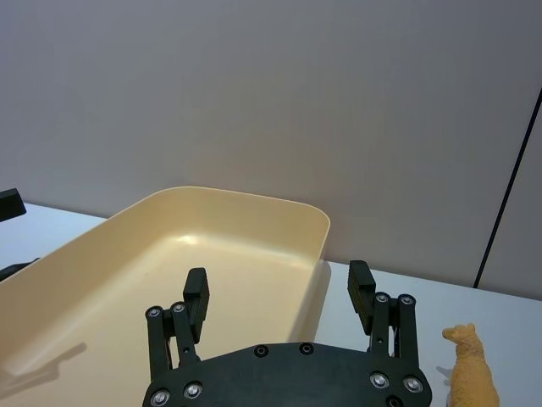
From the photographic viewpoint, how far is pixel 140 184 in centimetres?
50.6

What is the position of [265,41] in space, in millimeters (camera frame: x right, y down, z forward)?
(-5, -177, 361)

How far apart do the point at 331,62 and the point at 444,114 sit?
0.13 meters

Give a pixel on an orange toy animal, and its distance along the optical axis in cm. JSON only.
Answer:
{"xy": [471, 370], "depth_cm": 24.4}

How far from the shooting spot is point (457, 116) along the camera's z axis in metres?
0.34

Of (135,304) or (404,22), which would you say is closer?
(404,22)

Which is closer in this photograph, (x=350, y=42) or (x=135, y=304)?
(x=350, y=42)

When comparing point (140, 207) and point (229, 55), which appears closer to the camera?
point (229, 55)

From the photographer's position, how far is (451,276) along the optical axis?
41.2cm

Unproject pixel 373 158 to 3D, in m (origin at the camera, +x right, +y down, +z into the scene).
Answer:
(0.118, -0.051, 0.382)

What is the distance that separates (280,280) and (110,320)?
0.636 ft

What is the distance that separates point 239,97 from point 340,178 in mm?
156

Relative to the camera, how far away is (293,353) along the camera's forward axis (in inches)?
4.48

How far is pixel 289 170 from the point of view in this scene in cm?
42.2

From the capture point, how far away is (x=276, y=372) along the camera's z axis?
107mm

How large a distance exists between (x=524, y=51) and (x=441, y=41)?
0.07 m

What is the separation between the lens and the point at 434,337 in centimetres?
34.2

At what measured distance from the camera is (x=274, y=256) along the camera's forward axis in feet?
1.48
